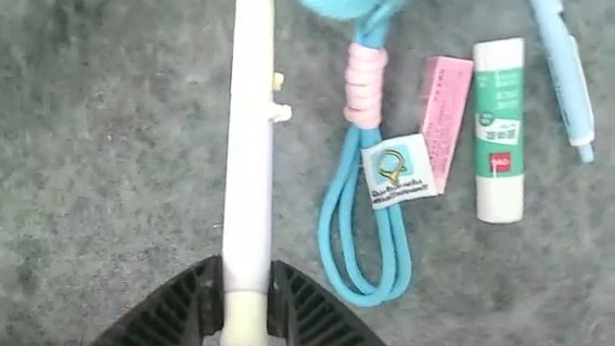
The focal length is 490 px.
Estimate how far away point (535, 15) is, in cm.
22.2
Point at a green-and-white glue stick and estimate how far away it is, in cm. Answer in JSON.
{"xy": [498, 127], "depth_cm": 21.4}
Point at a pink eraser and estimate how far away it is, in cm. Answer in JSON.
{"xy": [444, 122], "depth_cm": 21.3}
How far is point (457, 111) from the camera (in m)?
0.212
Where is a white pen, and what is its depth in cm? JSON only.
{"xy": [248, 132], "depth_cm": 13.9}
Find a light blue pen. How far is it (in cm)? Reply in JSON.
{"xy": [552, 35], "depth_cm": 21.7}
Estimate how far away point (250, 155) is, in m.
0.138
